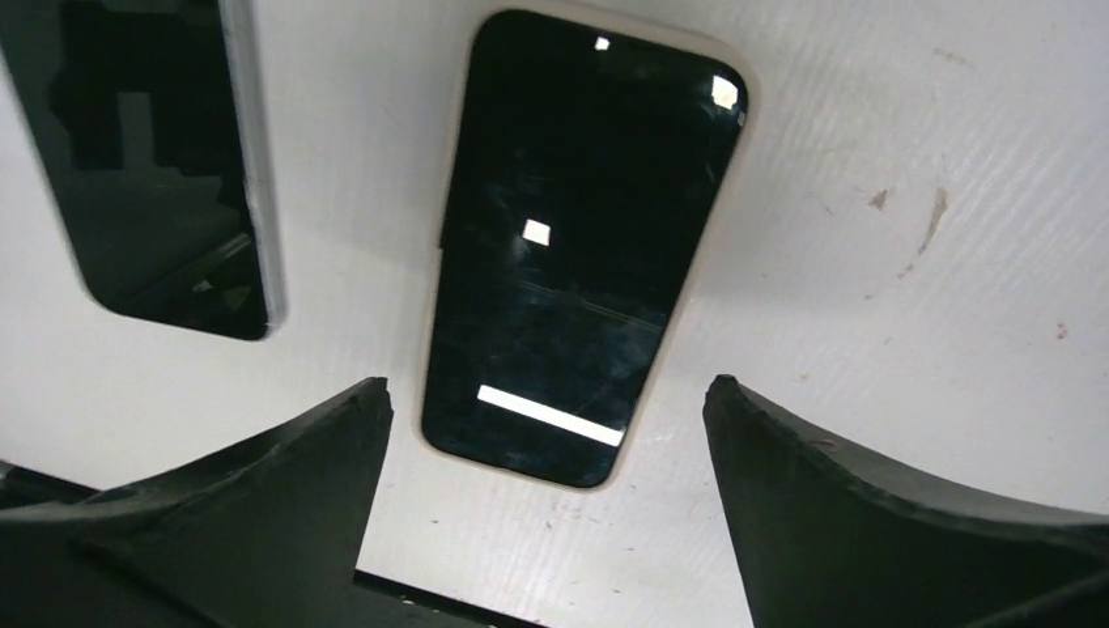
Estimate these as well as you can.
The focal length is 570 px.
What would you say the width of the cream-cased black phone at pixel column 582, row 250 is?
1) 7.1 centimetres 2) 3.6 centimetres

1

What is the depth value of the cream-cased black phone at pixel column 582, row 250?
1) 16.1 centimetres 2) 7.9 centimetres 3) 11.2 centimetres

1

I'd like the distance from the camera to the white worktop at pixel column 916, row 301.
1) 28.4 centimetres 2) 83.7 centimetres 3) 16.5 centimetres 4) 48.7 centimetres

3

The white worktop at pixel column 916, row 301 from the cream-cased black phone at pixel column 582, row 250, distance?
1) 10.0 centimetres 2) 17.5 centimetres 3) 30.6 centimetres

1

